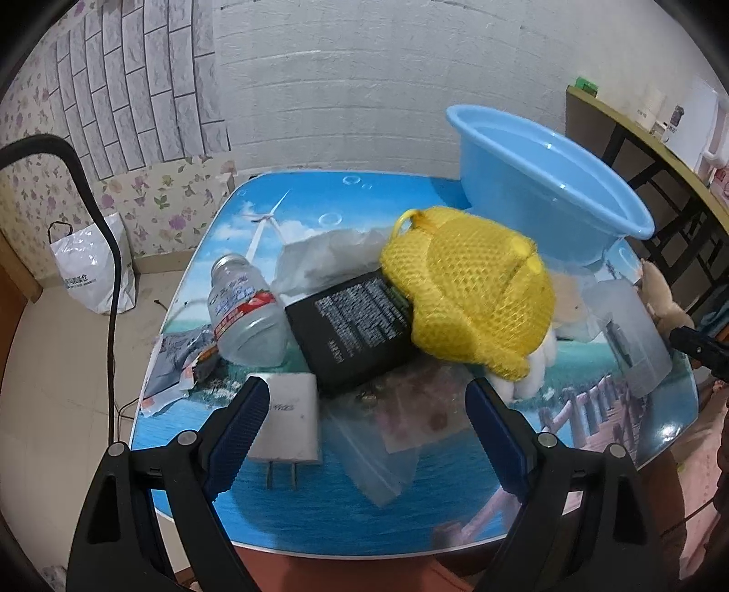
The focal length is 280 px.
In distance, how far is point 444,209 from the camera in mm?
162

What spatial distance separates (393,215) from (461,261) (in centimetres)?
15.7

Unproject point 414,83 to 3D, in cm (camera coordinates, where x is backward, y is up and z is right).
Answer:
(-49.0, 50.9, 11.4)

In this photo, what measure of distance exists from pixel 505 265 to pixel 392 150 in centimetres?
64.9

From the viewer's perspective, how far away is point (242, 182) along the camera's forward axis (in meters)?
0.67

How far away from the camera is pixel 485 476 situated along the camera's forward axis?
0.13 meters

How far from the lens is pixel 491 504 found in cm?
11.5

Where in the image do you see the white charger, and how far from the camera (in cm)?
(290,417), 12.1 cm

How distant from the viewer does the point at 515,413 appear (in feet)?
0.26

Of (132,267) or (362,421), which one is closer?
(362,421)

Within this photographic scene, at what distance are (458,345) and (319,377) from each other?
2.78 inches

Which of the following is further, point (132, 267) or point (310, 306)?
point (132, 267)

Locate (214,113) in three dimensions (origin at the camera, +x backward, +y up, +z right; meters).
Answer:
(-0.492, 0.467, -0.371)

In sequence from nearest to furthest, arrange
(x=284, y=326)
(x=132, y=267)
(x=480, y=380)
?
(x=480, y=380) < (x=284, y=326) < (x=132, y=267)

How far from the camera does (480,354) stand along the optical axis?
0.11 metres

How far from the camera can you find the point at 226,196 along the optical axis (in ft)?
2.11

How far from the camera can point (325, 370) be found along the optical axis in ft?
0.46

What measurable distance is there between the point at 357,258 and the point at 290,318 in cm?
5.5
